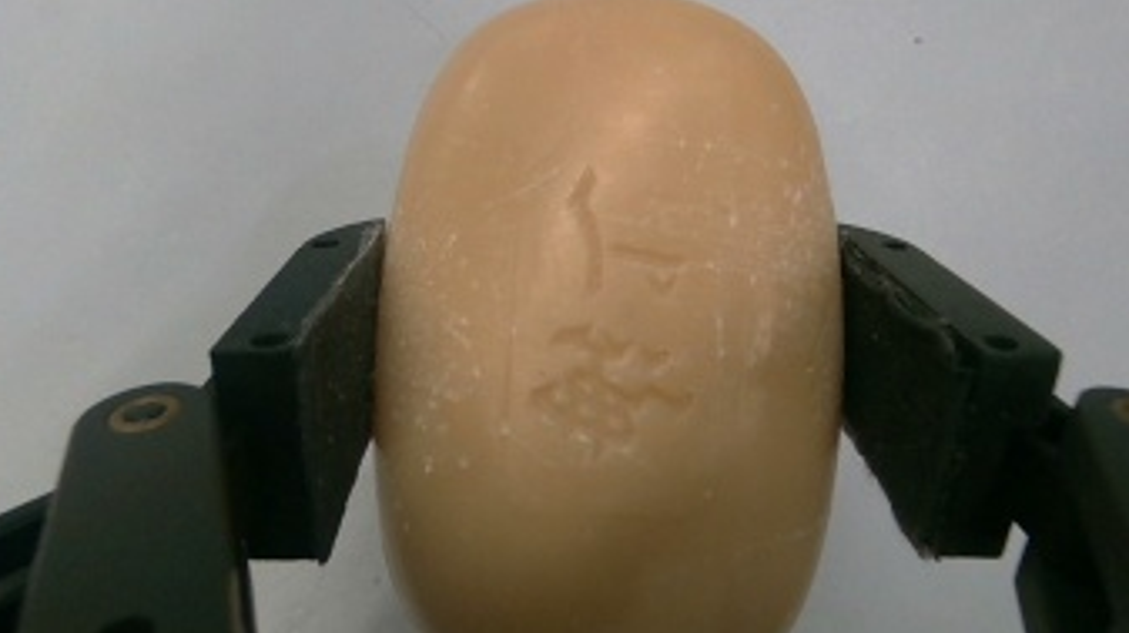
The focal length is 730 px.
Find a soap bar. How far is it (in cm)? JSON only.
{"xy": [608, 383], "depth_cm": 7.4}
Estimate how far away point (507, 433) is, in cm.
7.4
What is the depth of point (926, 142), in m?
0.155
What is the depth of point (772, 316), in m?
0.079
